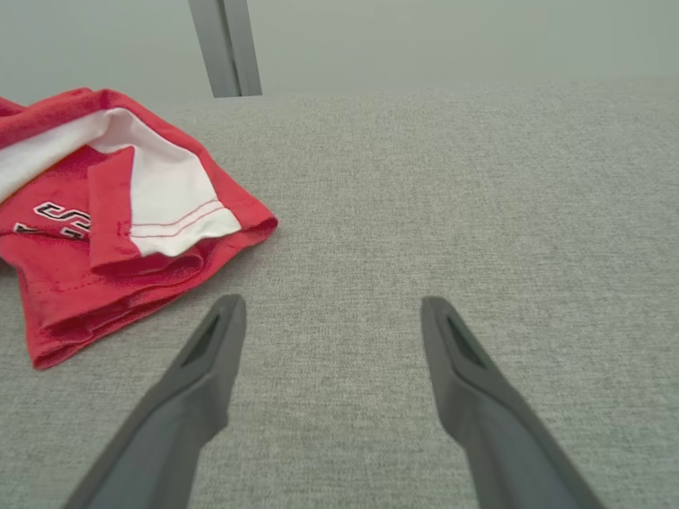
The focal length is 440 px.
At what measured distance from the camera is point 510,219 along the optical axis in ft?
0.70

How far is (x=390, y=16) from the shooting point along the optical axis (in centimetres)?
58.4

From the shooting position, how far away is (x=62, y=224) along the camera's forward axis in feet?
0.57

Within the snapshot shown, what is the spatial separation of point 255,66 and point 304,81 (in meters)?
0.07

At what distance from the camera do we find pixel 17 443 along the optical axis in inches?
5.46

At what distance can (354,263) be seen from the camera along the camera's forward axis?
0.20 metres

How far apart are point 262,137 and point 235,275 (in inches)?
5.04

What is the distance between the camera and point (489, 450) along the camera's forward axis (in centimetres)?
7.1

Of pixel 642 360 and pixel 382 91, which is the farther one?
pixel 382 91

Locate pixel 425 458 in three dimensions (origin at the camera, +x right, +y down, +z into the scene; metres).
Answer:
(0.026, 0.062, 0.135)

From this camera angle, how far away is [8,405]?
14.9 cm

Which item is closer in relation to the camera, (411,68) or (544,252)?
(544,252)

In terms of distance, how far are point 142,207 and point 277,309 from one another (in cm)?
6.9

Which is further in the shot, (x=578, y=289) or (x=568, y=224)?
(x=568, y=224)

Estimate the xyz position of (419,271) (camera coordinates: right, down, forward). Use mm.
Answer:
(34, 7, 191)

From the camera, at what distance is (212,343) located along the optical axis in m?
0.09

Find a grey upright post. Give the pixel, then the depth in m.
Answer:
(218, 22), 0.593 m

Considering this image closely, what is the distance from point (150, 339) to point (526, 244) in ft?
0.54
